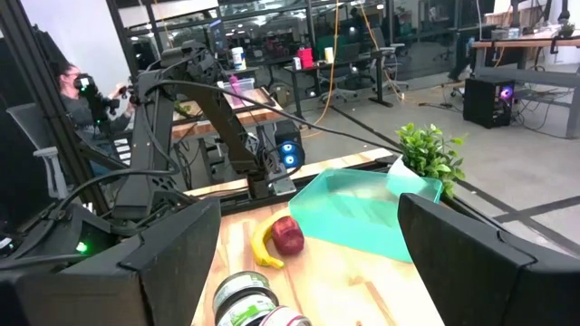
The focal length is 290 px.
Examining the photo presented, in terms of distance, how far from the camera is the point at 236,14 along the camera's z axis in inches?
159.76

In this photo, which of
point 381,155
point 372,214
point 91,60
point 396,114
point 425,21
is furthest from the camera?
point 425,21

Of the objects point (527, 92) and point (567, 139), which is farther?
point (527, 92)

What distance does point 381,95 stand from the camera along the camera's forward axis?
4.594 m

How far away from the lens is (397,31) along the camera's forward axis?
4.530 meters

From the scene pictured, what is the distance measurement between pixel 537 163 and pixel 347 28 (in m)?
3.014

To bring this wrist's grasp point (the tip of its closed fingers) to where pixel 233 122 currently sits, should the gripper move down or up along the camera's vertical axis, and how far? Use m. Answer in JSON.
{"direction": "up", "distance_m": 0.094}

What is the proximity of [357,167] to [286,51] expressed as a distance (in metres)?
3.810

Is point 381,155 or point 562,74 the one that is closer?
point 381,155

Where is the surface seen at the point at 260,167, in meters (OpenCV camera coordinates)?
(-0.065, 0.015, 0.683)

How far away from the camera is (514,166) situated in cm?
233.4

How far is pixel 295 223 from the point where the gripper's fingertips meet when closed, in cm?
43.7

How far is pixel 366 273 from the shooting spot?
471 mm

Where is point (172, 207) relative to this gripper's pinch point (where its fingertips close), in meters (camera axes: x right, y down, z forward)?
(-0.170, 0.046, 0.295)

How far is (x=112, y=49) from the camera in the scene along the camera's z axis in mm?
3030

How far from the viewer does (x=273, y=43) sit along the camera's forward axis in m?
4.203

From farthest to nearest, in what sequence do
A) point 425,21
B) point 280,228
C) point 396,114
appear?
point 425,21 > point 396,114 > point 280,228

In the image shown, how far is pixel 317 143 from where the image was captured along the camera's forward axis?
11.119ft

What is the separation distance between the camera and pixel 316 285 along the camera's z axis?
46.4 centimetres

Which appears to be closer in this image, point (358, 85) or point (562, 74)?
point (562, 74)

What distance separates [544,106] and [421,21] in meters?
2.159

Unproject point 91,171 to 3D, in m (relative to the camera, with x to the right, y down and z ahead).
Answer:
(-0.412, 0.023, 0.613)

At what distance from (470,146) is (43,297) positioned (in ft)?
10.702

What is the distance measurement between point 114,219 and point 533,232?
81.60 inches

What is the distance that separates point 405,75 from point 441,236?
17.222 ft

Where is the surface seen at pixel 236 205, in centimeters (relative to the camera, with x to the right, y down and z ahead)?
(-12.6, 10.6, 70.7)

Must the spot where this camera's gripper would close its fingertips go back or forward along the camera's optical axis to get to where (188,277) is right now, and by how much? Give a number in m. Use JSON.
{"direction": "back", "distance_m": 0.029}
